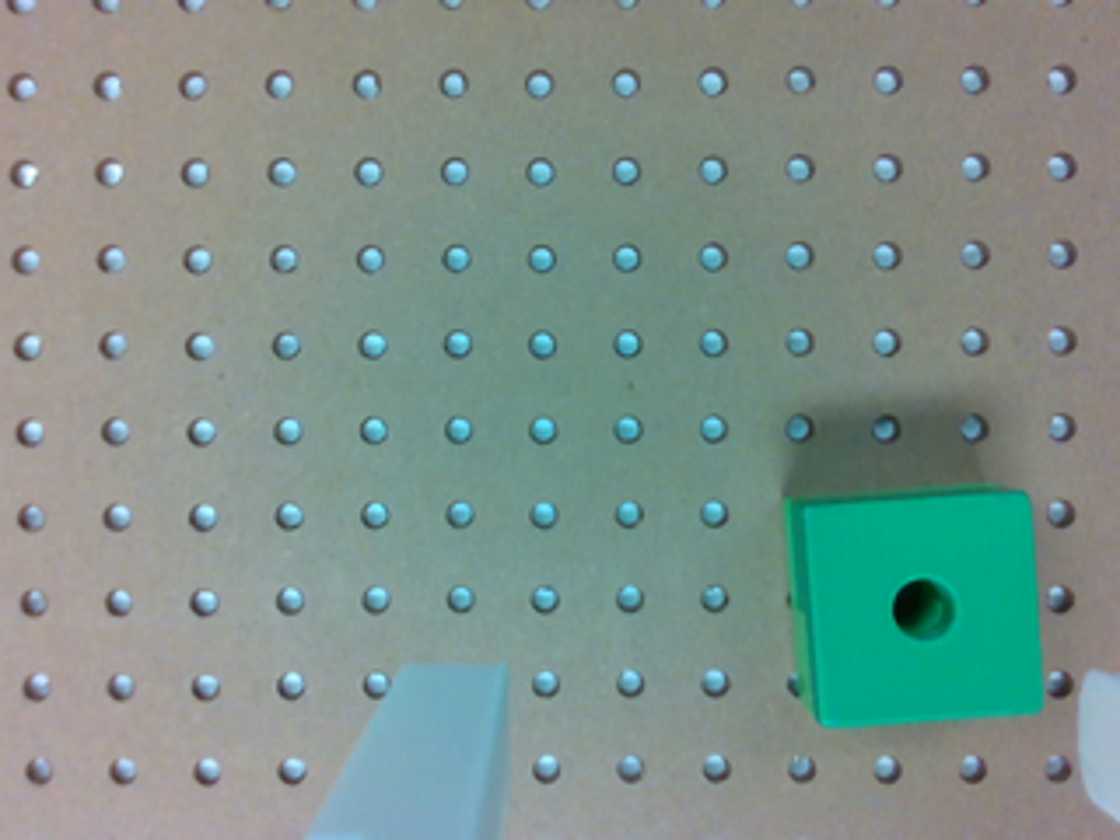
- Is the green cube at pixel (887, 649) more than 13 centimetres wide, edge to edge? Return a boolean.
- False
